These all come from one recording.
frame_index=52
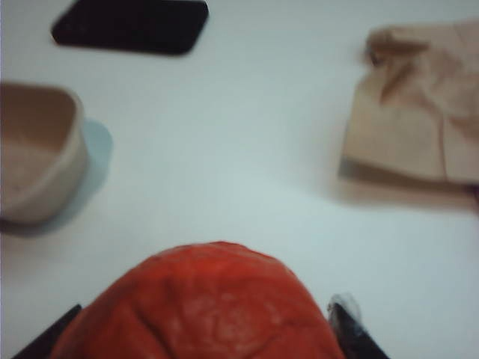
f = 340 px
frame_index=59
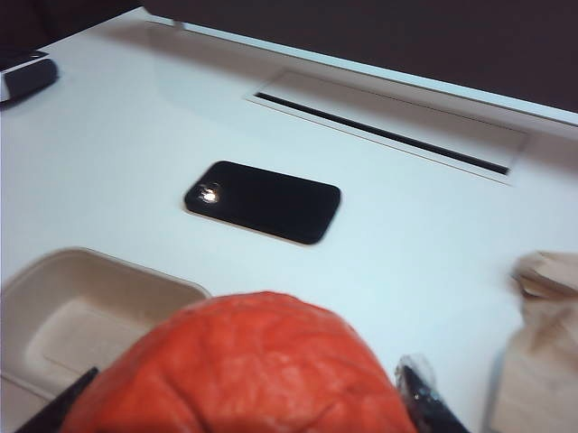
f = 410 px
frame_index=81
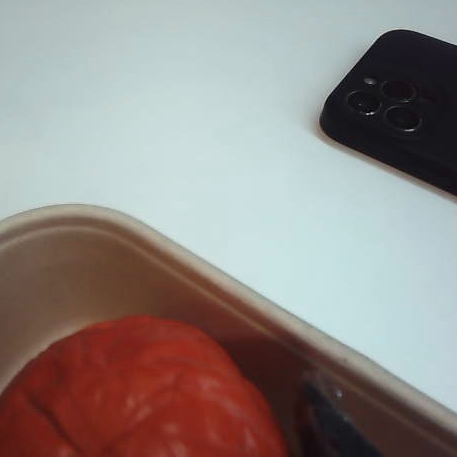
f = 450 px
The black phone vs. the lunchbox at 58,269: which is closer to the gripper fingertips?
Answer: the lunchbox
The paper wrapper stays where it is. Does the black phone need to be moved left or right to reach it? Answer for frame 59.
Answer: right
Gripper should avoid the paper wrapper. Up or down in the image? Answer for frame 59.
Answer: up
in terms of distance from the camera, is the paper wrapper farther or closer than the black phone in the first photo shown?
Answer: closer
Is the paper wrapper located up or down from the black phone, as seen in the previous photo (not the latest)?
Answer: down
